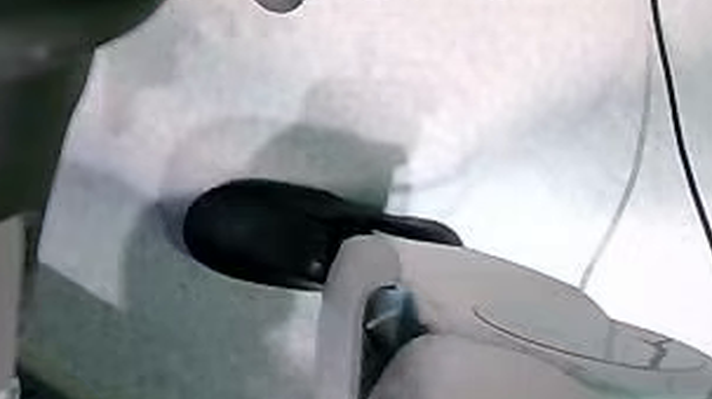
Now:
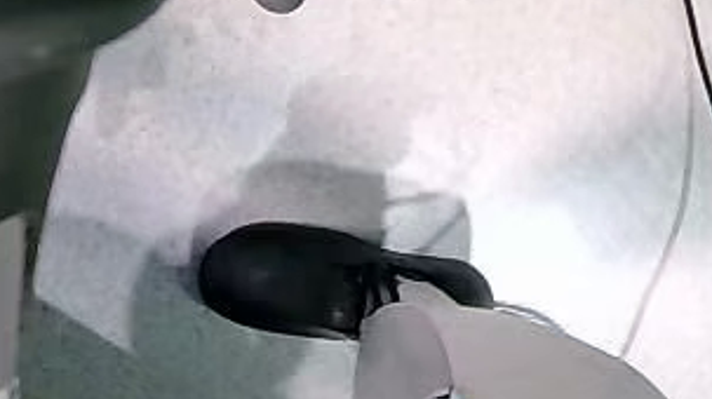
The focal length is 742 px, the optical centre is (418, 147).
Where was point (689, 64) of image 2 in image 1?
[660, 30]
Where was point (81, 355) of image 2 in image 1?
[72, 310]
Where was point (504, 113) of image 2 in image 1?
[479, 78]
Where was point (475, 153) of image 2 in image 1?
[451, 117]
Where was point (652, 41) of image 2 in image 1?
[623, 7]
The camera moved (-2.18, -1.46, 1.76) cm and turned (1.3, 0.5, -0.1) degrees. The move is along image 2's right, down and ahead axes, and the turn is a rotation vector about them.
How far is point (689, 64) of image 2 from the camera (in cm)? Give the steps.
Same point in image 1: (660, 30)
Lens distortion: small
Corrected for the turn = (660, 30) rotated by (-1.3, -0.5, 0.1) degrees = (652, 48)
Parallax in x = 652 − 689 = -37 px
Pixels from centre = 652 − 418 = 234 px
Depth = (focal length × move right − pixels from centre × move ahead) ÷ parallax = (742 × (-2.18) − 234 × 1.76) ÷ (-37) = (-1617.56 − 411.84) ÷ (-37) = -2029.4 ÷ (-37) = 54.8 cm
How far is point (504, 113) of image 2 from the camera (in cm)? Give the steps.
Same point in image 1: (479, 78)
Lens distortion: small
Corrected for the turn = (479, 78) rotated by (-1.3, -0.5, 0.1) degrees = (472, 95)
Parallax in x = 472 − 504 = -32 px
Pixels from centre = 472 − 418 = 54 px
Depth = (focal length × move right − pixels from centre × move ahead) ÷ parallax = (742 × (-2.18) − 54 × 1.76) ÷ (-32) = (-1617.56 − 95.04) ÷ (-32) = -1712.6 ÷ (-32) = 53.5 cm
